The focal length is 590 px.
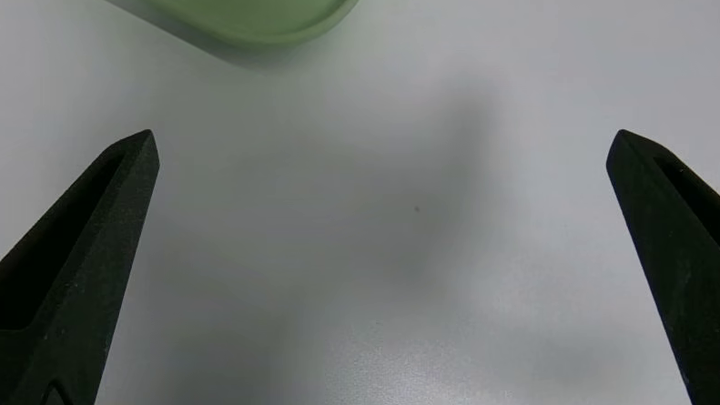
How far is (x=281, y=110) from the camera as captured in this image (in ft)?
0.62

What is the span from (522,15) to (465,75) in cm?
3.0

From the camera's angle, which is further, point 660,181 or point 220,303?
point 220,303

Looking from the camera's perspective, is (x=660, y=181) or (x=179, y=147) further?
(x=179, y=147)

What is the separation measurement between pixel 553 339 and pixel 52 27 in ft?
0.62

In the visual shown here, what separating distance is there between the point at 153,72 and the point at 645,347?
0.18 metres

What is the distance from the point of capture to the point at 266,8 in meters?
0.19

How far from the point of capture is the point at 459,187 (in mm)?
196

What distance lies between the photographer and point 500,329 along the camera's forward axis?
0.19 meters

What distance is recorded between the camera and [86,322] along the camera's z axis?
0.270 ft

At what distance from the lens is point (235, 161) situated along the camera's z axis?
18.7 centimetres

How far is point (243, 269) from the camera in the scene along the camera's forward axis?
0.18 metres

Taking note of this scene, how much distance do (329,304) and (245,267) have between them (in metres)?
0.03

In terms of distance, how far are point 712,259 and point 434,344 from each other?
0.377 feet

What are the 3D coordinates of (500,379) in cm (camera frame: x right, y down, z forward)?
(4.4, 5.6, 19.3)

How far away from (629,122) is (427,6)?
0.262 feet

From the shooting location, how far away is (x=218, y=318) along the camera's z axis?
18.3 cm

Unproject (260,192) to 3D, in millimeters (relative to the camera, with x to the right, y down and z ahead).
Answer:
(-32, -3, 187)

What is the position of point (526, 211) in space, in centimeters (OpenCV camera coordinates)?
(5.5, 0.3, 19.9)

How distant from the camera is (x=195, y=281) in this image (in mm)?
183

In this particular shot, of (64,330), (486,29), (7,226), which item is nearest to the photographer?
(64,330)

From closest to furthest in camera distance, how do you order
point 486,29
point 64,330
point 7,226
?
point 64,330
point 7,226
point 486,29

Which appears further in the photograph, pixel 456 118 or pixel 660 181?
pixel 456 118
